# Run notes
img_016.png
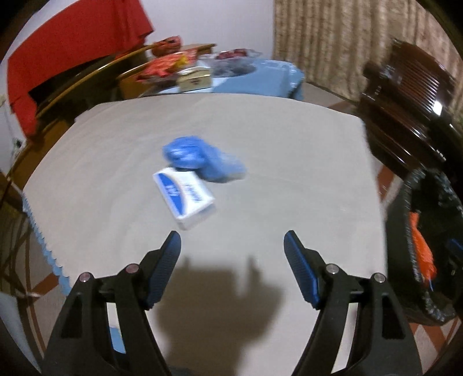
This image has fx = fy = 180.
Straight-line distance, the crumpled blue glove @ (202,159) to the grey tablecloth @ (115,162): 10.1 in.
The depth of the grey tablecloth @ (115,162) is 14.2 in.
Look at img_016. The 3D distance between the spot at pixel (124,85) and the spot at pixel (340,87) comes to 86.8 in.
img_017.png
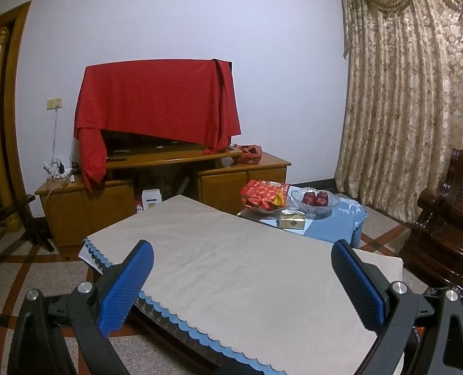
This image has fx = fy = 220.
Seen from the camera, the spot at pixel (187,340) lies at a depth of 19.5 in.
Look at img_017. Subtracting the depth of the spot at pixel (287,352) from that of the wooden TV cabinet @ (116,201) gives 39.9 in.
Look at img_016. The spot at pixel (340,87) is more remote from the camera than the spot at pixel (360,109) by 25.7 in.
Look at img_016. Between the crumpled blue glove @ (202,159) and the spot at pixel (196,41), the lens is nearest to the crumpled blue glove @ (202,159).
